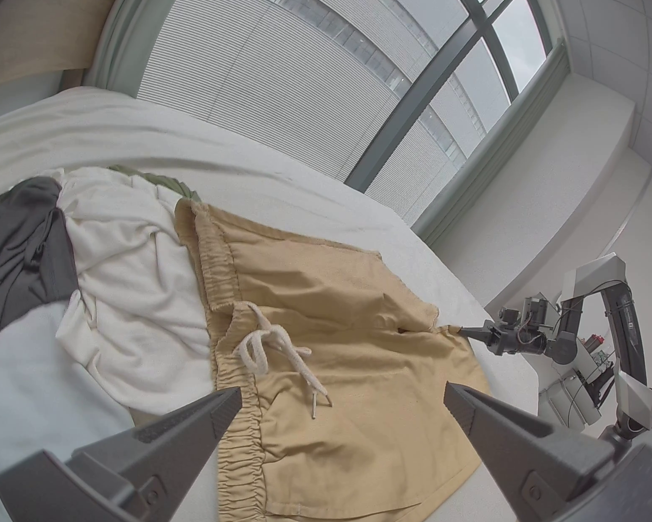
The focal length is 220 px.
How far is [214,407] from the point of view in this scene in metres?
0.065

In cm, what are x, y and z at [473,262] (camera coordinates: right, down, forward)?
(127.4, -0.5, 163.9)

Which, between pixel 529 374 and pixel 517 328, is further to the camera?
pixel 529 374

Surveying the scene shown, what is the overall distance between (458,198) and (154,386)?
2.027 meters

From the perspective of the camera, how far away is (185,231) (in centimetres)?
20.1

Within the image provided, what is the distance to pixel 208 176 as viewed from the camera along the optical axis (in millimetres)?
393

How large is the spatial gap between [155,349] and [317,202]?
0.578 metres

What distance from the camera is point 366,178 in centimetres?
133.5

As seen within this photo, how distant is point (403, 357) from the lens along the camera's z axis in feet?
0.898

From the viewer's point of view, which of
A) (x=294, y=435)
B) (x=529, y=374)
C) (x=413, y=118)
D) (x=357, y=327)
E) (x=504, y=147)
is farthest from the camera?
(x=504, y=147)

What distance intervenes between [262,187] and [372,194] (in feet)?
3.652

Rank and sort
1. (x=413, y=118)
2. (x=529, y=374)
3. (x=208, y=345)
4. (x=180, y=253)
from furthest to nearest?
(x=413, y=118) > (x=529, y=374) > (x=180, y=253) > (x=208, y=345)

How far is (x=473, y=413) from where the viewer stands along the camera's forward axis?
5.7 cm

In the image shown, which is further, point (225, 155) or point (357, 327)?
point (225, 155)

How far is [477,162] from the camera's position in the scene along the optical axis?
4.597 ft

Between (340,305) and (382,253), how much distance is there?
1.363 feet

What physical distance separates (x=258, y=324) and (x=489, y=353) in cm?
67.2

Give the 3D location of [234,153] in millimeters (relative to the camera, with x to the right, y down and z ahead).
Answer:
(-260, -309, 566)

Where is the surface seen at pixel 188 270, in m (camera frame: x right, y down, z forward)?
(-0.123, 0.007, 0.175)

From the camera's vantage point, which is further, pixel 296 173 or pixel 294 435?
pixel 296 173

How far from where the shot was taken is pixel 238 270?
0.189m

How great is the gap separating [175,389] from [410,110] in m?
1.525

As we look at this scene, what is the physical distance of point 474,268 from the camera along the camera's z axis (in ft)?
5.344
